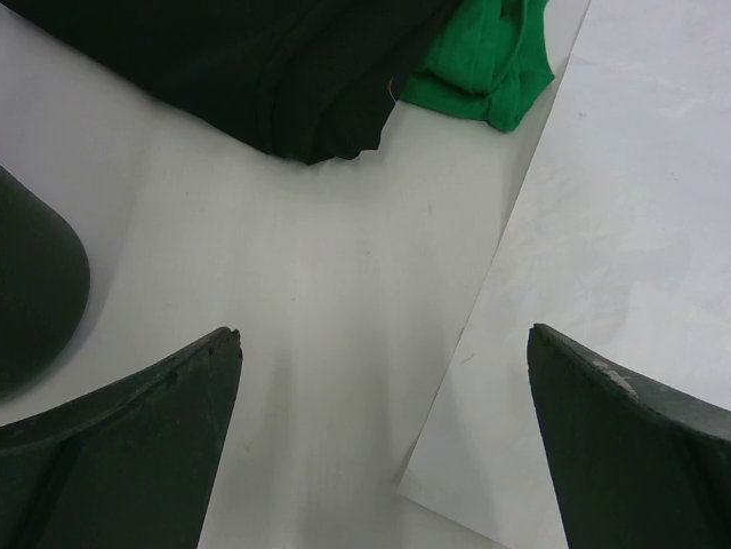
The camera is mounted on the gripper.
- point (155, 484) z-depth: 96 mm
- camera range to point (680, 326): 203 mm
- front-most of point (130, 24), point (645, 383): point (645, 383)
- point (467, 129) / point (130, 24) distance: 179 mm
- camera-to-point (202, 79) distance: 238 mm
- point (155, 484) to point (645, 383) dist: 97 mm
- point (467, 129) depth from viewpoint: 255 mm
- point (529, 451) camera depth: 182 mm
